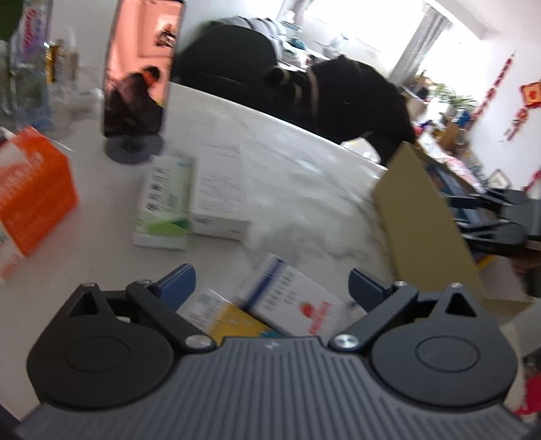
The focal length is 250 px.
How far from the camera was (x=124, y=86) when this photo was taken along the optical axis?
212 mm

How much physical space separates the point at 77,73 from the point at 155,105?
237mm

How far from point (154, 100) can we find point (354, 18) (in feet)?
15.038

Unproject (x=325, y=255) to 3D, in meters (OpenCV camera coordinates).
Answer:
(0.067, 0.054, 0.298)

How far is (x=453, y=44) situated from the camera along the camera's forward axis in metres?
2.694

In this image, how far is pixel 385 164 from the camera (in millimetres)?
1059

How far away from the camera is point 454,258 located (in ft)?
0.732

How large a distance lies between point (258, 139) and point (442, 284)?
1.160 ft

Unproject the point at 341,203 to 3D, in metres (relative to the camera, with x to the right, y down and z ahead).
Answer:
(0.110, -0.012, 0.383)

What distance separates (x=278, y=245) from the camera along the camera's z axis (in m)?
0.283

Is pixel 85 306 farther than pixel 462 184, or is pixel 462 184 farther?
pixel 462 184

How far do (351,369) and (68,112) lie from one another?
46.6 centimetres

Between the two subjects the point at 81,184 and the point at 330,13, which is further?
the point at 330,13

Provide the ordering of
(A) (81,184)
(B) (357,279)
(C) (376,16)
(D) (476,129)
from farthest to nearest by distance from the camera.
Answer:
(C) (376,16) > (D) (476,129) > (A) (81,184) > (B) (357,279)

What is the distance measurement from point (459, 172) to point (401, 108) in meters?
2.033

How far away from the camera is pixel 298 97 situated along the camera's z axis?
2.821 feet

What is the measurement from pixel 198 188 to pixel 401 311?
0.223 m

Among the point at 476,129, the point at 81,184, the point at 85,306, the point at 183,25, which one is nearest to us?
the point at 85,306

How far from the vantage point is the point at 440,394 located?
34 mm

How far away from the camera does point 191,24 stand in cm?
85.6

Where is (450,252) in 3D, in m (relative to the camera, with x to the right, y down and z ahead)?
(0.205, 0.047, 0.232)

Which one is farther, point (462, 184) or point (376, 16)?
point (376, 16)

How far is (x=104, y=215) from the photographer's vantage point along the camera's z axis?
219 mm
